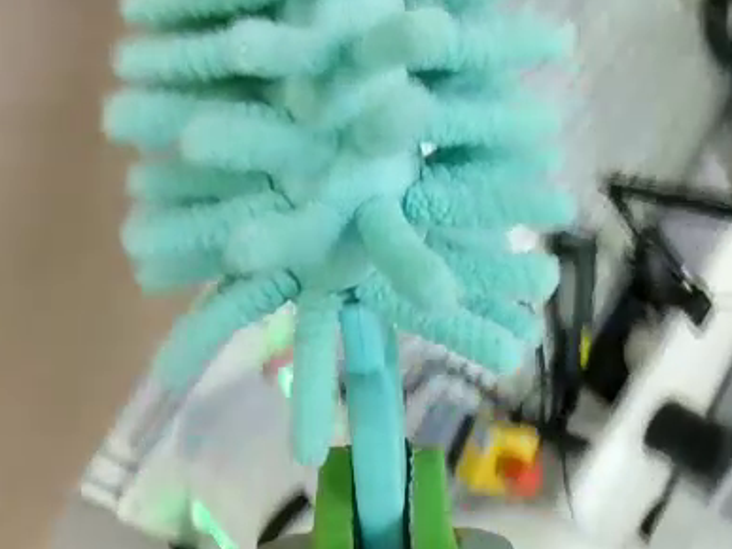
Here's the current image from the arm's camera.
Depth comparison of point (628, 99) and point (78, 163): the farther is point (628, 99).
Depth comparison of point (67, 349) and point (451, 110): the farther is point (67, 349).
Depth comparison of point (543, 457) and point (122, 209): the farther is point (543, 457).
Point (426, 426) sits 72.4 centimeters from the camera.
